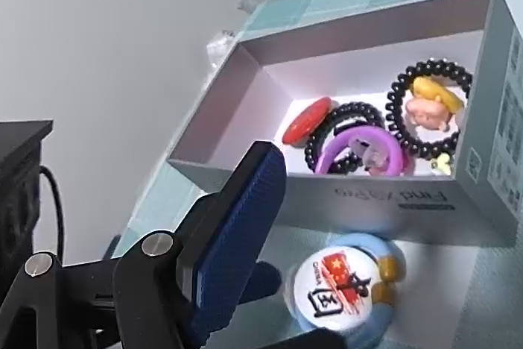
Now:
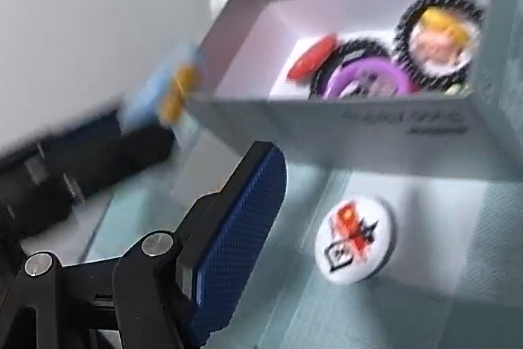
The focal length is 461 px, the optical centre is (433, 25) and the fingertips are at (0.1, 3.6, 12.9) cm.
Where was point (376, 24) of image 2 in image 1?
[369, 89]
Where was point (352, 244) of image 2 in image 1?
[342, 294]
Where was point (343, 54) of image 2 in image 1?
[337, 117]
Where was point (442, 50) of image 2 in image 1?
[433, 118]
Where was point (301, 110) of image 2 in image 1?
[295, 182]
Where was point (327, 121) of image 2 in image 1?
[320, 194]
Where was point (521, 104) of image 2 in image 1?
[510, 172]
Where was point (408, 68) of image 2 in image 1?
[400, 135]
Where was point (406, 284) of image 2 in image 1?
[400, 344]
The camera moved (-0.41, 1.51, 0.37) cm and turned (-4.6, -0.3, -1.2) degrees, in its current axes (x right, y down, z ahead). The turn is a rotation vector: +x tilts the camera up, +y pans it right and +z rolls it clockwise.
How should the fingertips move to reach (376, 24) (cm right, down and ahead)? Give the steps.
Same point in image 1: (369, 89)
Lens distortion: small
Without the rotation = (369, 89) rotated by (4.6, 0.3, 1.2) degrees = (371, 50)
Shift in y = 50 − 24 = 26 px
Pixels from centre = 50 − 25 = 25 px
Depth = (focal length × move down − pixels from centre × move ahead) / shift = (461 × 1.51 − 25 × 0.37) / 26 = (696.11 − 9.25) / 26 = 686.86 / 26 = 26.4 cm
Right of the camera = (x − centre x) × depth / focal length = (376 − 433) × 26.4 / 461 = -3.3 cm
Down from the camera = (y − centre y) × depth / focal length = (24 − 25) × 26.4 / 461 = -0.1 cm
From the fingertips = (right, down, depth) − fingertips = (-3.3, -0.1, 26.4) − (0.1, 3.6, 12.9) = (-3.4, -3.7, 13.5) cm
Between the fingers? no
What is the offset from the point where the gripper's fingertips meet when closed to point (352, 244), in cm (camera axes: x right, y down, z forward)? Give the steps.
Same point in image 1: (342, 294)
Lens distortion: too large to triangulate
Estimated depth ≈ 17.7 cm
Right of the camera ≈ -3.4 cm
Down from the camera ≈ 9.2 cm
From the fingertips = (right, down, depth) − fingertips = (-3.4, 9.2, 17.7) − (0.1, 3.6, 12.9) = (-3.5, 5.6, 4.8) cm
Between the fingers? no
